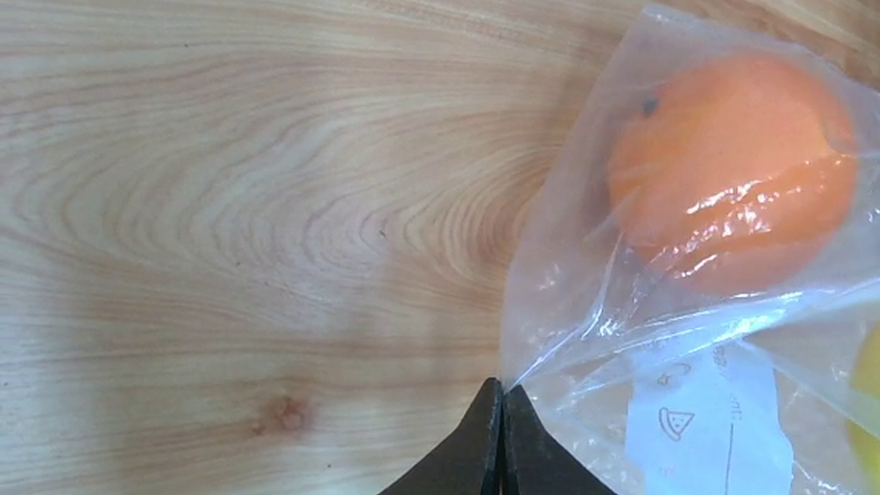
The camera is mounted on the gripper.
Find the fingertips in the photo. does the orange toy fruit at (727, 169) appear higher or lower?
higher
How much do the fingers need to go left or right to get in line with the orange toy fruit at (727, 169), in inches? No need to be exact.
3in right
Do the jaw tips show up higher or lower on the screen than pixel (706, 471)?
higher
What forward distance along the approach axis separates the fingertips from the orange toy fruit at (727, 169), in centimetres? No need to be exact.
8cm
